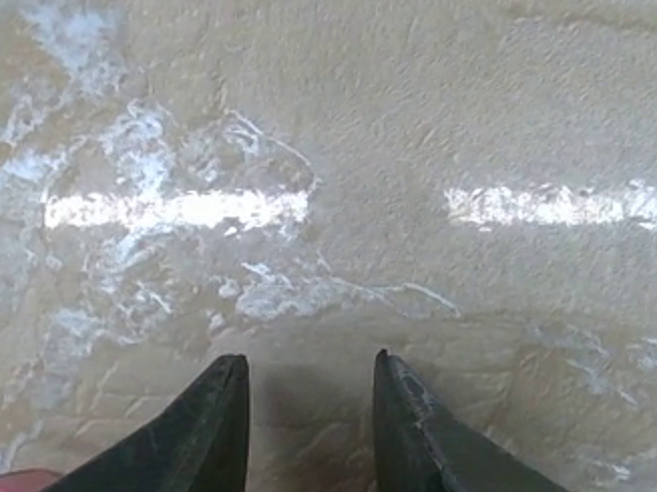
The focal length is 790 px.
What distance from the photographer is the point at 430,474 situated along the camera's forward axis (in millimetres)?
87

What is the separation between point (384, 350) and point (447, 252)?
0.87 inches

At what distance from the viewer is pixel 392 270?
154 mm

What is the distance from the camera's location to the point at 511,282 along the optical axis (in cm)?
14.8

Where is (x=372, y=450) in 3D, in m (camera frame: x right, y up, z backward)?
(0.008, -0.040, -0.151)

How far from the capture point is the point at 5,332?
0.173 m

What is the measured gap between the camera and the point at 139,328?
165 millimetres

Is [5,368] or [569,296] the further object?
[5,368]

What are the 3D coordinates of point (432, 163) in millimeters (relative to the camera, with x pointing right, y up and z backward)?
(20, 16, -154)

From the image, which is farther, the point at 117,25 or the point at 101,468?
the point at 117,25

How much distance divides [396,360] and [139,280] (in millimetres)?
60

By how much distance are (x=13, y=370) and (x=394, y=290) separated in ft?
0.284

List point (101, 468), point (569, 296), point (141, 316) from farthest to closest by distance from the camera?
point (141, 316)
point (569, 296)
point (101, 468)

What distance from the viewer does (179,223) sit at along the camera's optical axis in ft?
0.543

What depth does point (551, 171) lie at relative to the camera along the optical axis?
14.8 cm

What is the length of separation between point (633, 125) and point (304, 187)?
0.206 ft

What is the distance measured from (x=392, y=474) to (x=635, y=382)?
0.057 m

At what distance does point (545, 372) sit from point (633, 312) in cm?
1.9

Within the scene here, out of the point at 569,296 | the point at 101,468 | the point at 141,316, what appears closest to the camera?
the point at 101,468

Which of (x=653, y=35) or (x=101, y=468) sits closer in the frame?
(x=101, y=468)

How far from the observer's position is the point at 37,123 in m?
0.176

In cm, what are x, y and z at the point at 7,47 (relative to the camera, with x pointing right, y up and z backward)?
(-7.3, 4.5, -18.0)

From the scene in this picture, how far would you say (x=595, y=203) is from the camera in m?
0.146
